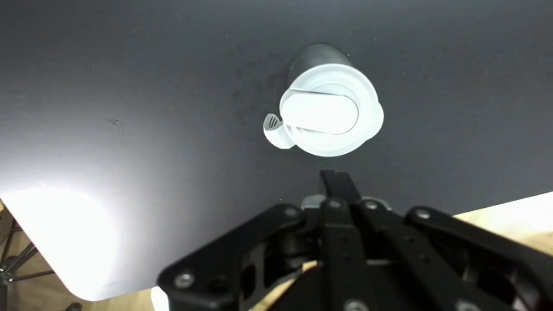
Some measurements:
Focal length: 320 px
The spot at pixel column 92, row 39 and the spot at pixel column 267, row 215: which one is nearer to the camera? the spot at pixel column 267, row 215
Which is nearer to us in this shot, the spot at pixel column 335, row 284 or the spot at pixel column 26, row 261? the spot at pixel column 335, row 284
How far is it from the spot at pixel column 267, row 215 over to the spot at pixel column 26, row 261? about 159.8 cm
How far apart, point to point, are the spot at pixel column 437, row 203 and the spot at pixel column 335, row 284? about 58.5 cm
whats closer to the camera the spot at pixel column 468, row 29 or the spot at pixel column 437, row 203 the spot at pixel column 468, row 29
